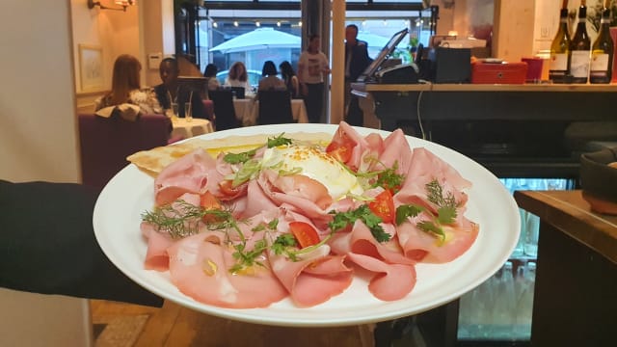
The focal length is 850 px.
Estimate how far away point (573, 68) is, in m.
2.999
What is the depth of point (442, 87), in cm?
290.4
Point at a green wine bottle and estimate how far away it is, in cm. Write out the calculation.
Location: (602, 52)
Opposite edges: (599, 82), (607, 1)
Size in the image = √((607 − 599)² + (82 − 1)²) = 81 px
Real size ≈ 29.0 cm
Distance = focal length × real size / size in the image = 850 × 29.0 / 81 = 304.3 cm
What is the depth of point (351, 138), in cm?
135.9
